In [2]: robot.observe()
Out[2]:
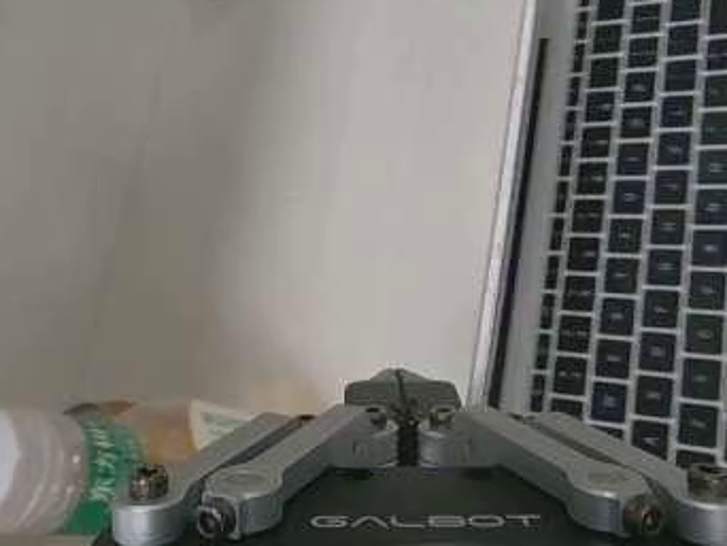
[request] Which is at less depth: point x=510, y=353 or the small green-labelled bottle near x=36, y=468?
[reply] the small green-labelled bottle near x=36, y=468
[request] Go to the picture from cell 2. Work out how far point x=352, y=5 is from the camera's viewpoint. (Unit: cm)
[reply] Somewhere near 52.5 centimetres.
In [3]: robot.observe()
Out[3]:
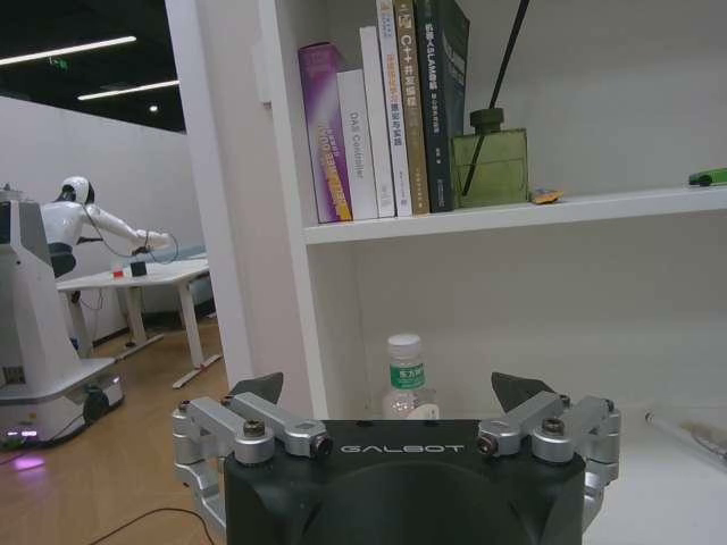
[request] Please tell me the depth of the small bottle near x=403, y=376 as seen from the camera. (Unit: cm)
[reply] I'd estimate 52.0 centimetres.
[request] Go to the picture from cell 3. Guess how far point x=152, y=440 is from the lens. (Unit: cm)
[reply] Looks like 227.1 centimetres.
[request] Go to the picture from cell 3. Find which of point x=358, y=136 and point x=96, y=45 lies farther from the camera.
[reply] Point x=96, y=45 sits farther back.
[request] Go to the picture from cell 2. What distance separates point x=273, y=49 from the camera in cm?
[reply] I'd estimate 55.0 centimetres.
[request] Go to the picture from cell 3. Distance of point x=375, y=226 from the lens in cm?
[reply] I'd estimate 47.5 centimetres.
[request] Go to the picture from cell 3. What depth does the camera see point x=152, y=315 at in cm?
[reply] I'd say 454.0 centimetres.
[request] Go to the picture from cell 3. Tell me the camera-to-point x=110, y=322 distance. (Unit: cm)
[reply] Its depth is about 417.0 centimetres.
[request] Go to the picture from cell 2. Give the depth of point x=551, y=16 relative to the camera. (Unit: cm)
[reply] 43.6 centimetres, roughly.
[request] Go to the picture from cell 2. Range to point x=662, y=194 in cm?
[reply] I'd estimate 38.1 centimetres.
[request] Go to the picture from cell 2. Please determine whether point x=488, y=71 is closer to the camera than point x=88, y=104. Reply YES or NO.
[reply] YES
